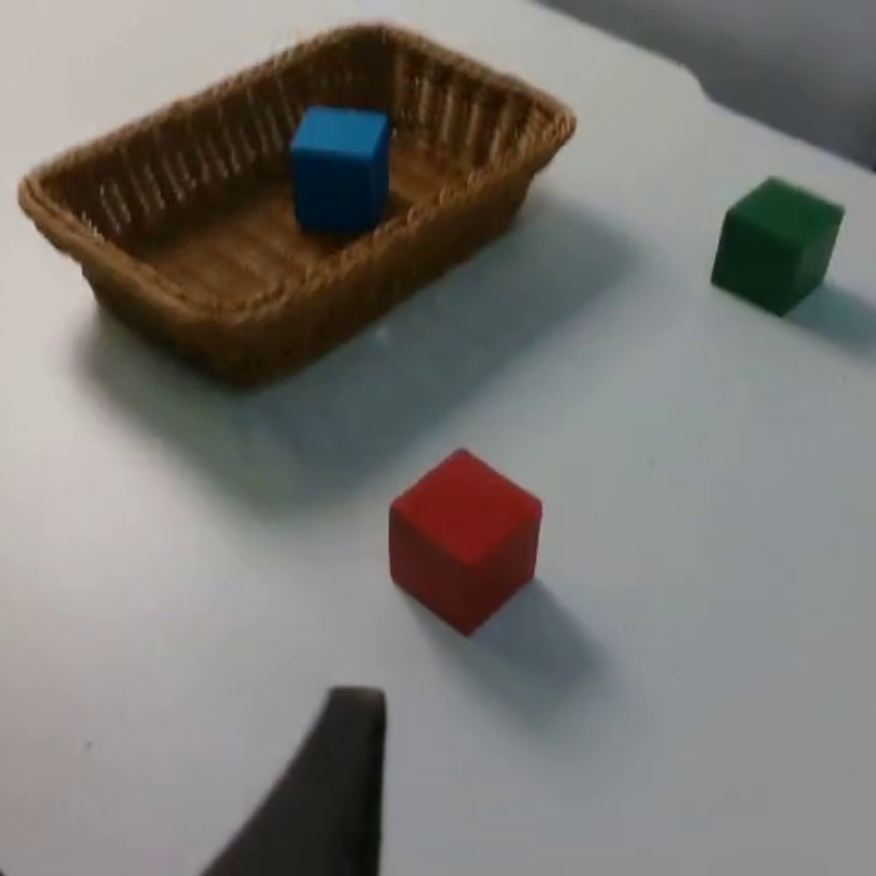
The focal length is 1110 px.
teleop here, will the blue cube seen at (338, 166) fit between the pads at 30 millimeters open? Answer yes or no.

No.

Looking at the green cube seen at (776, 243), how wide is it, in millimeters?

Maybe 69 millimeters.

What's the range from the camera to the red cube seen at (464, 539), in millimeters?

I'd say 472 millimeters.

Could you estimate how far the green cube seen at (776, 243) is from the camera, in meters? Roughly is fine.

Looks like 0.63 meters.

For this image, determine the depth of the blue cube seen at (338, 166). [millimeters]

I'd estimate 656 millimeters.

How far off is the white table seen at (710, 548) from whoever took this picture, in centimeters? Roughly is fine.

The white table seen at (710, 548) sits about 53 centimeters away.

